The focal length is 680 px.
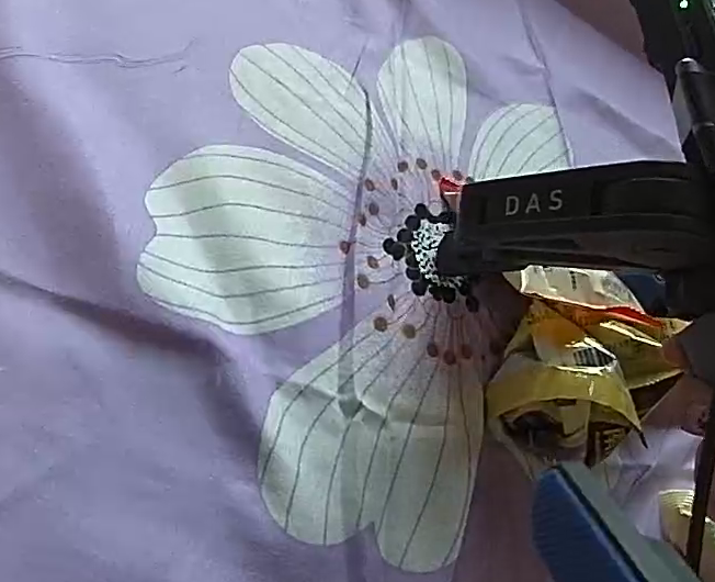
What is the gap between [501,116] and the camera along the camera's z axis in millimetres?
352

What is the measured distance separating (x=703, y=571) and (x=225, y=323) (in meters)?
0.240

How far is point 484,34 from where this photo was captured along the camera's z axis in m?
0.382

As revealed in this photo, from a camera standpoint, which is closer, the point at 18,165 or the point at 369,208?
the point at 18,165

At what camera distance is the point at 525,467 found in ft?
0.819

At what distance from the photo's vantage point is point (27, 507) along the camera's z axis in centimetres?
16.2

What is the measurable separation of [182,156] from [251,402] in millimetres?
95

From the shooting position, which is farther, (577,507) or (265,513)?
(265,513)

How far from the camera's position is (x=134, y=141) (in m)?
0.232

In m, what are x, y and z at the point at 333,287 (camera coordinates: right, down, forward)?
(-0.009, -0.001, 0.247)

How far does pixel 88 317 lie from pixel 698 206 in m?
0.177

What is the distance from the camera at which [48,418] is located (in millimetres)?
176

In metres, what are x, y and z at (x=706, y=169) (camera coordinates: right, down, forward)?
(0.093, -0.031, 0.158)

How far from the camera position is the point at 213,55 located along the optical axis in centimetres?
27.2

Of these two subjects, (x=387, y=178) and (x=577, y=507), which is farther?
(x=387, y=178)

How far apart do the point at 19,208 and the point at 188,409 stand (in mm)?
86

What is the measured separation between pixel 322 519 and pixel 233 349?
0.062 m

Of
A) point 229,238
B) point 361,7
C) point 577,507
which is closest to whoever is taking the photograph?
point 577,507

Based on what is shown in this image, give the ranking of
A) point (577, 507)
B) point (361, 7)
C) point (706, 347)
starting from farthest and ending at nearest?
point (361, 7), point (706, 347), point (577, 507)

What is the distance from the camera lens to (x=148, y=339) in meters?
0.201

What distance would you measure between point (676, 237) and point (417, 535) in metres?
0.125

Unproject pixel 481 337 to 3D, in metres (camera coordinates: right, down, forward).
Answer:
(0.051, 0.019, 0.273)

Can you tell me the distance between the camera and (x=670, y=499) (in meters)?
0.276
